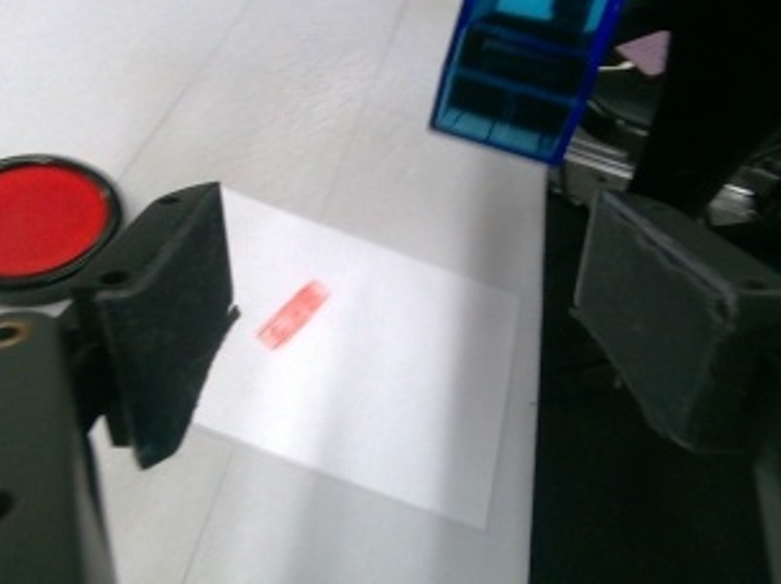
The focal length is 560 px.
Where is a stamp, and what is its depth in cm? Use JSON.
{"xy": [523, 57], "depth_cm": 11.4}
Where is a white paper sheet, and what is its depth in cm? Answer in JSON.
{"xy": [377, 365], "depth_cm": 22.2}
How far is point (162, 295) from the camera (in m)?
0.088
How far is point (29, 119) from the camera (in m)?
0.260
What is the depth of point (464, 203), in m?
0.285
